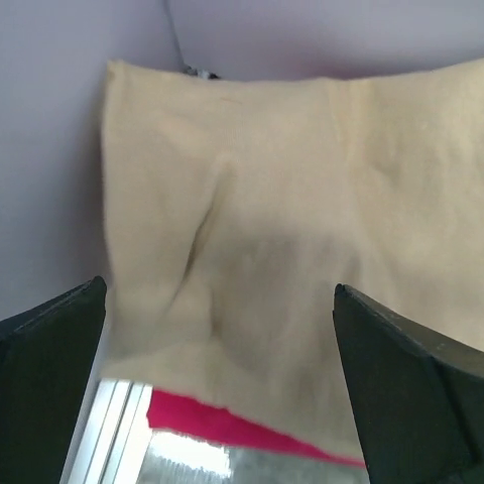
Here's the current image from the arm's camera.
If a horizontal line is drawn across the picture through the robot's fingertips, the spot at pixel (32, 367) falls below it.
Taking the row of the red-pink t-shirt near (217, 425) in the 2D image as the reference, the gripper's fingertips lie above it.
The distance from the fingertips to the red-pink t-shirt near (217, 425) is 0.126 meters.
